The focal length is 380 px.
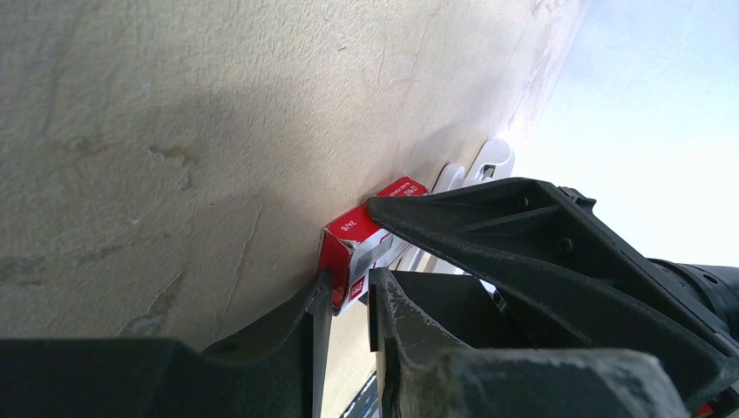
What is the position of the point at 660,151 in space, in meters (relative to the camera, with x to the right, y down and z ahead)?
(0.494, -0.107, 0.641)

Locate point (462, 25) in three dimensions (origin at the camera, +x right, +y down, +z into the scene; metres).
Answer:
(0.039, -0.085, 0.168)

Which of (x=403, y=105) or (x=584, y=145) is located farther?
(x=584, y=145)

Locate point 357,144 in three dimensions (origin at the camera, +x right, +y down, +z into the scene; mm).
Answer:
(-6, -24, 134)

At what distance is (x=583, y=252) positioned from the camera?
0.457 feet

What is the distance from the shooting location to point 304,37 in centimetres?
8.7

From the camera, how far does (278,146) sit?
97mm

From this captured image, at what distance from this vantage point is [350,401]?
34.5cm

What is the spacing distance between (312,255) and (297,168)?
4.4 centimetres

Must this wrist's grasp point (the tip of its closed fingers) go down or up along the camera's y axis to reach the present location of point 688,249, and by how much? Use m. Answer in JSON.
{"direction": "down", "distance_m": 0.041}

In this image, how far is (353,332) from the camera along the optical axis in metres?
0.244

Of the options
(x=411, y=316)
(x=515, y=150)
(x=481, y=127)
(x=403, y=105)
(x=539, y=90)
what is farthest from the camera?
(x=515, y=150)

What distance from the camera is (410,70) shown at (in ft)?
0.473

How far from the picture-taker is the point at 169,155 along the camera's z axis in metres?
0.071

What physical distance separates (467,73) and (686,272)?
14.1cm

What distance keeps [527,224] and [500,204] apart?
0.020 m

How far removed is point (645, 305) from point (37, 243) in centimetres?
14.7

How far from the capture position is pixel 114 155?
6.2cm

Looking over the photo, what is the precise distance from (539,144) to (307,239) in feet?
2.361

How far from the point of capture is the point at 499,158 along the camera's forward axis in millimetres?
335

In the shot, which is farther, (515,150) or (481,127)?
(515,150)

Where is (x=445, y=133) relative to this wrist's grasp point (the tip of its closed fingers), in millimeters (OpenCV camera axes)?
(50, -72, 75)

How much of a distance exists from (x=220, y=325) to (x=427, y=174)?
0.151m

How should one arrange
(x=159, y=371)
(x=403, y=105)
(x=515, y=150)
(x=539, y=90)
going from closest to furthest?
(x=159, y=371) → (x=403, y=105) → (x=539, y=90) → (x=515, y=150)

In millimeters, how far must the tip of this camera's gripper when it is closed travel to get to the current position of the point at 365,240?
16

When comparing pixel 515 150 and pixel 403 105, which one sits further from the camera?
pixel 515 150

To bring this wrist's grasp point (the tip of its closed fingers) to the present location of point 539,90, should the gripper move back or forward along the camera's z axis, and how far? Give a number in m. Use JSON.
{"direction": "forward", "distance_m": 0.380}
